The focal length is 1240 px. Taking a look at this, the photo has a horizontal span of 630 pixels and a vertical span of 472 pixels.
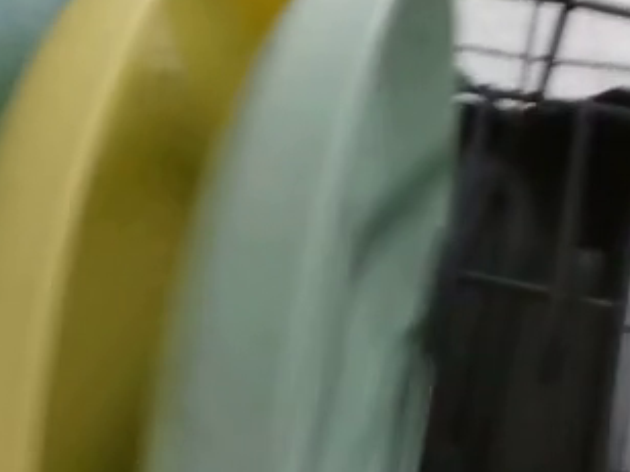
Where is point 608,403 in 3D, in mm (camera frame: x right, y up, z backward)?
(85, -49, -366)

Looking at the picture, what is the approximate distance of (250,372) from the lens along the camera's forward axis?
162 mm

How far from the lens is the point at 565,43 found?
46.1 centimetres

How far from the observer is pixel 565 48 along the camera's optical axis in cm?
46.0

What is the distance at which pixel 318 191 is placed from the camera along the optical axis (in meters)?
0.171

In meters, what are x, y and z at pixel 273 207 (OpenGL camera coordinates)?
(-0.006, 0.004, -0.171)

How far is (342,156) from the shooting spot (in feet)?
0.573

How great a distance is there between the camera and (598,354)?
0.375 m

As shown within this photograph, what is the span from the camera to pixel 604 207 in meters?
0.403

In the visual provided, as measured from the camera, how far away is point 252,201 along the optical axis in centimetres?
17.2

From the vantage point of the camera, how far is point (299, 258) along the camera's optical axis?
0.166 meters
